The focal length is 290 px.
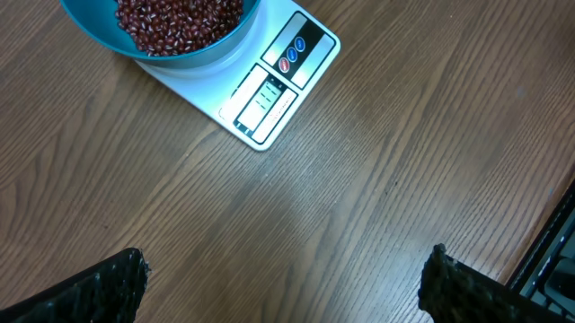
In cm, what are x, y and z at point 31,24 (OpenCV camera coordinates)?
(-27.9, -15.0, 31.4)

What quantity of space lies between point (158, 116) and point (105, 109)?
0.057 meters

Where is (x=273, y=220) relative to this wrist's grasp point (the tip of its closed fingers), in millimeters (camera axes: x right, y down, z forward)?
(-16, 28, 217)

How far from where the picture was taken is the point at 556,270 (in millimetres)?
320

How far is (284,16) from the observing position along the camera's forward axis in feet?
1.007

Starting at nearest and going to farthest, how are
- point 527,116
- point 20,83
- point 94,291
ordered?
point 94,291 → point 20,83 → point 527,116

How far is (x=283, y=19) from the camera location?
0.307 m

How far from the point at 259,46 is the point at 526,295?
1.299 ft

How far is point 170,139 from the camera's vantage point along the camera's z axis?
0.312 metres

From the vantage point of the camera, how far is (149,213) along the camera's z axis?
0.305 m

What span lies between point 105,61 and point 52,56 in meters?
0.056

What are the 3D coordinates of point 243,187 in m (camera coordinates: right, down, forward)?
(-0.049, 0.026, 0.313)

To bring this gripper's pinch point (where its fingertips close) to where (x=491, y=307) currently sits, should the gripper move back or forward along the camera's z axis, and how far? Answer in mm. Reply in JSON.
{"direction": "back", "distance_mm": 30}

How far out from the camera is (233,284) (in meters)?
0.305

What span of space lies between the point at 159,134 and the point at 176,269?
0.473 feet

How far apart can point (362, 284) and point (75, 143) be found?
13.44 inches

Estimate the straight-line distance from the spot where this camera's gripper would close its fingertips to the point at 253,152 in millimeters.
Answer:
229

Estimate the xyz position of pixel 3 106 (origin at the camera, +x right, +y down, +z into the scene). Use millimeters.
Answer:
(-302, -59, 305)

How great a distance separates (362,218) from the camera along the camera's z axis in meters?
0.319

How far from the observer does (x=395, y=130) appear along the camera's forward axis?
12.94 inches

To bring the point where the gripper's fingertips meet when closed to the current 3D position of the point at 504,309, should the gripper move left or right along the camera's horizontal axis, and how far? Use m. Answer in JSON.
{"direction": "right", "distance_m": 0.047}

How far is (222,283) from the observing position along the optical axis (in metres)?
0.304

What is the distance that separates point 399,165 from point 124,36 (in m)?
0.307

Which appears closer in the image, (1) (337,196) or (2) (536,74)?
(1) (337,196)

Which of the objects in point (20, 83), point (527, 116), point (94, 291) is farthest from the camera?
point (527, 116)

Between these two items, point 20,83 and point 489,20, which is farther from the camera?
point 489,20

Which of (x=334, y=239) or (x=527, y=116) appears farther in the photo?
(x=527, y=116)
